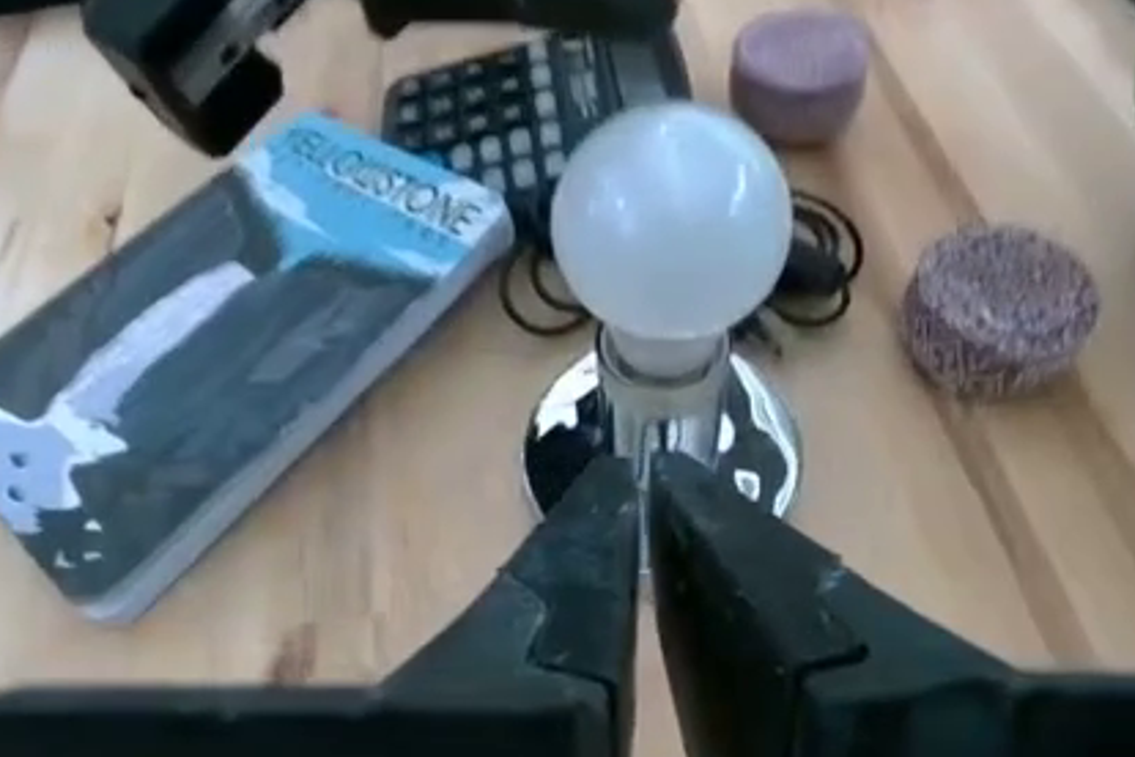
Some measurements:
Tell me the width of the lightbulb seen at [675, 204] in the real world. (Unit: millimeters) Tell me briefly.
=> To fit around the lightbulb seen at [675, 204], the fingers should spread 56 millimeters.
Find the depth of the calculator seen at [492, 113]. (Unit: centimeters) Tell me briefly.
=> Relative to the camera, the calculator seen at [492, 113] sits at a depth of 41.9 centimeters.
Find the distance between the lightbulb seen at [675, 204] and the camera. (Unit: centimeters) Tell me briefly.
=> Along the camera's viewing axis, the lightbulb seen at [675, 204] is 20.1 centimeters out.
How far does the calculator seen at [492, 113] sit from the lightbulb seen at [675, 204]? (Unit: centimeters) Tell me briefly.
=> The lightbulb seen at [675, 204] and the calculator seen at [492, 113] are 24.0 centimeters apart.
